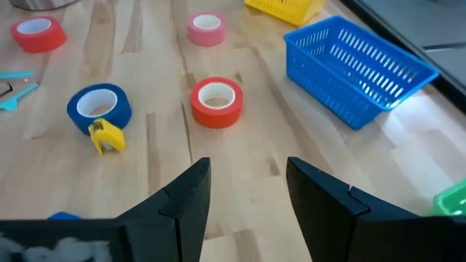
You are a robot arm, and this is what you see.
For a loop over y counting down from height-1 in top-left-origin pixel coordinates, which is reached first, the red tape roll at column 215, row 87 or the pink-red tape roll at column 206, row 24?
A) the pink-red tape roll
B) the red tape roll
B) the red tape roll

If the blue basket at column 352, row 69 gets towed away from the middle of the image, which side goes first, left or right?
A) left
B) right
B) right

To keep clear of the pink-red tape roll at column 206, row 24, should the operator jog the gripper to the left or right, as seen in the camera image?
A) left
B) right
B) right

